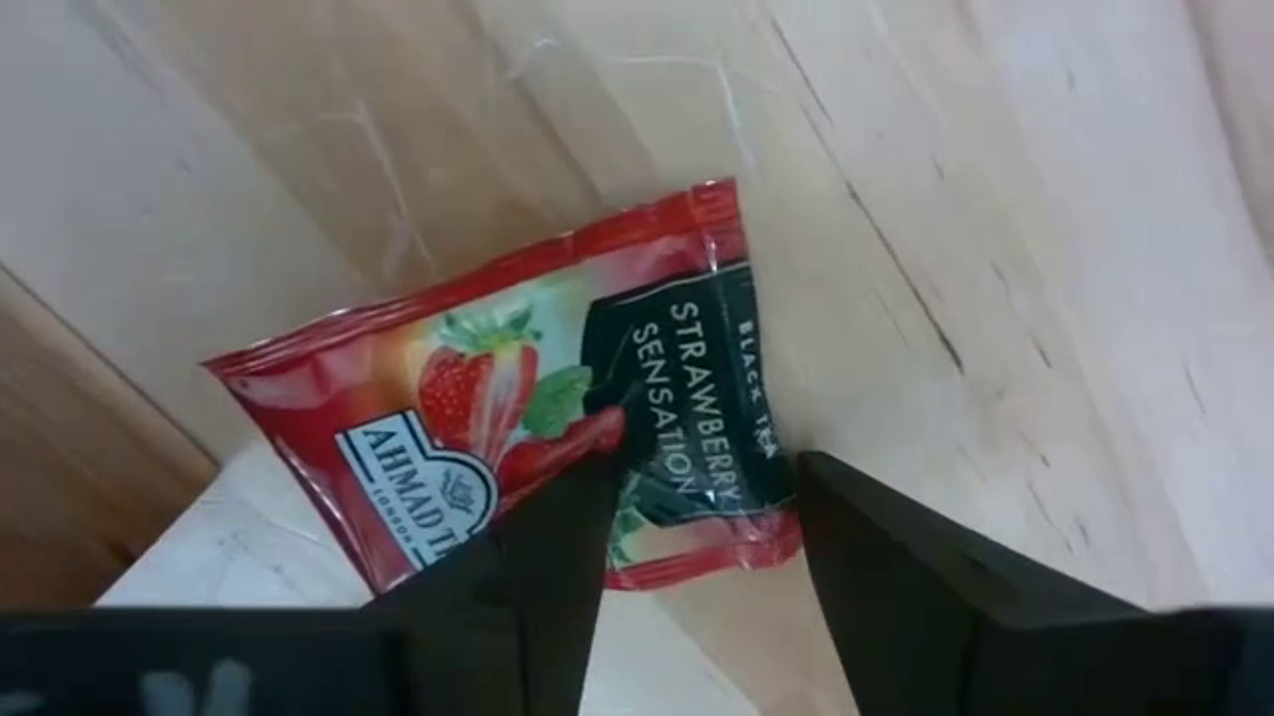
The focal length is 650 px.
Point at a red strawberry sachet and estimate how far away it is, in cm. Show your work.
Pixel: (440, 394)
Edge pixels: (325, 518), (759, 366)
Span in the image = √((759 - 325)² + (518 - 366)²) = 460 px
Real span ≈ 6.7 cm
Depth = focal length · real span / span in the image = 650 · 6.7 / 460 = 9.5 cm
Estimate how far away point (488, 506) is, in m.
0.096
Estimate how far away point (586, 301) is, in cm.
8.5
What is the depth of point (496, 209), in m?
0.080
